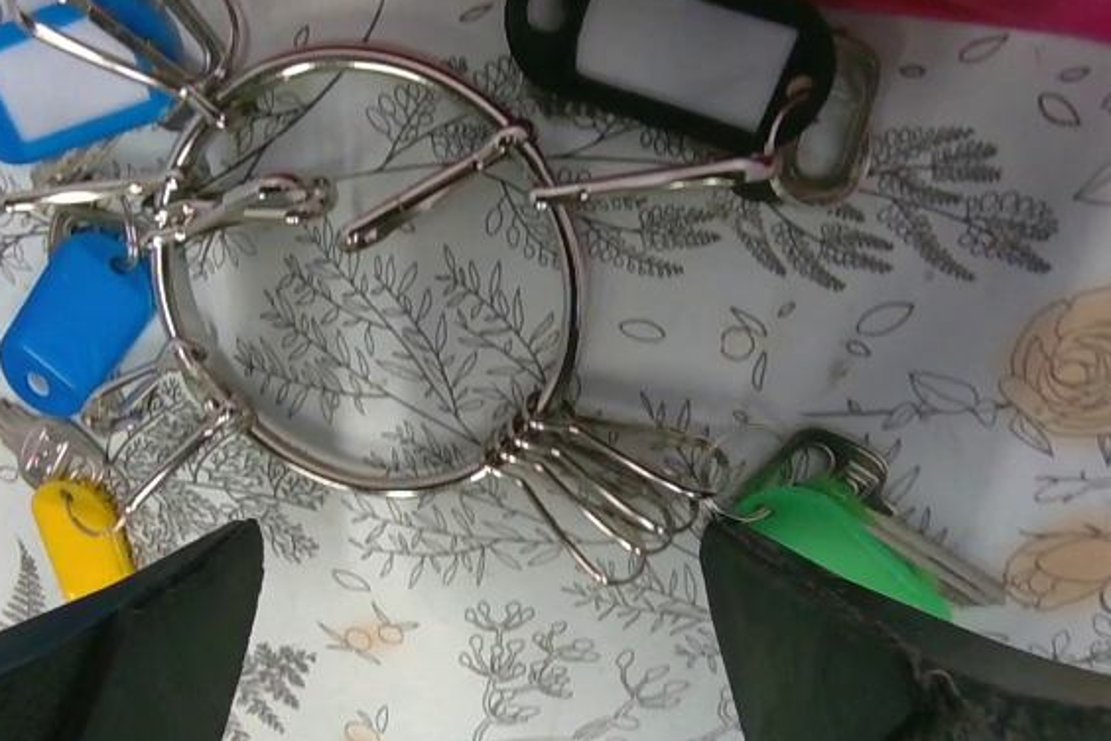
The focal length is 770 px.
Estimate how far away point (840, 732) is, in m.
0.094
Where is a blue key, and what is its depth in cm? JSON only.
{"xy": [83, 314], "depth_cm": 15.7}
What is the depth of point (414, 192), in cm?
13.2
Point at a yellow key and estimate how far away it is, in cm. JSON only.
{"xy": [89, 564], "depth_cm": 19.1}
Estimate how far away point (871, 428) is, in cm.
13.6
